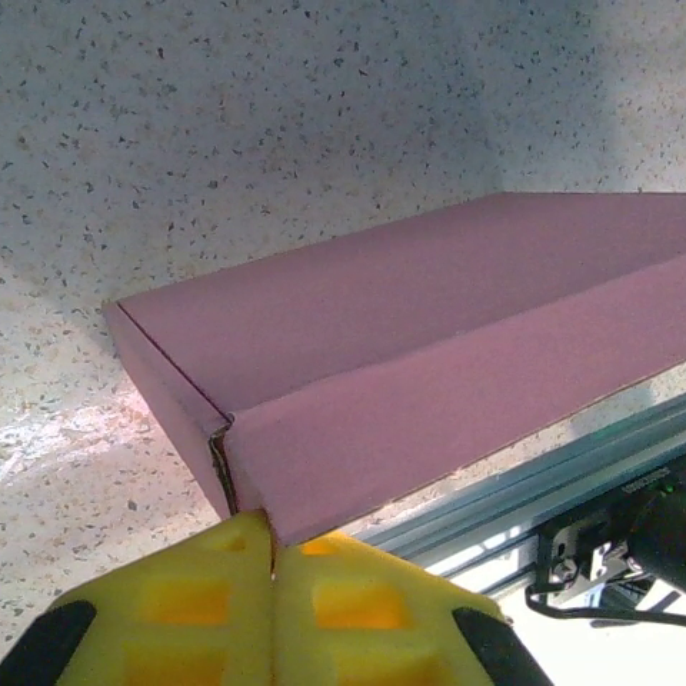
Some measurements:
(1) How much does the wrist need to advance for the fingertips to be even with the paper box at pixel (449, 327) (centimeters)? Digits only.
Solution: 4.2
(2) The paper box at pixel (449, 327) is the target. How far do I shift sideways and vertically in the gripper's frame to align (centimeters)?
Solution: right: 3.8 / up: 2.1
